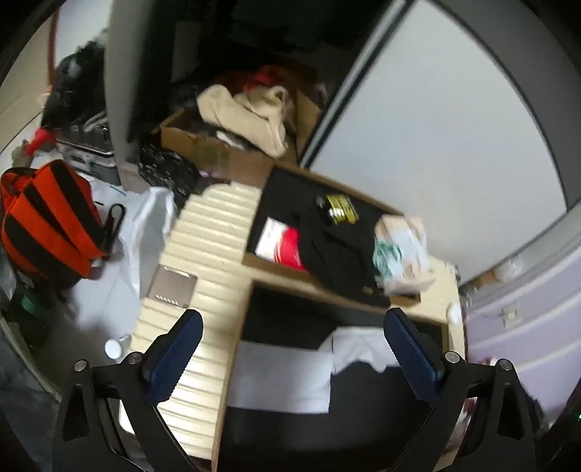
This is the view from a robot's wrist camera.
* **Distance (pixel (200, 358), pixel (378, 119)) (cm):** 44
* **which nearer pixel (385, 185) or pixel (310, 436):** pixel (310, 436)
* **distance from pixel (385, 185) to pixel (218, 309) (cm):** 38
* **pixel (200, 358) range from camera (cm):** 23
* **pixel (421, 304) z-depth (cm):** 40
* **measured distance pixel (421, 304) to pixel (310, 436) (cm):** 33
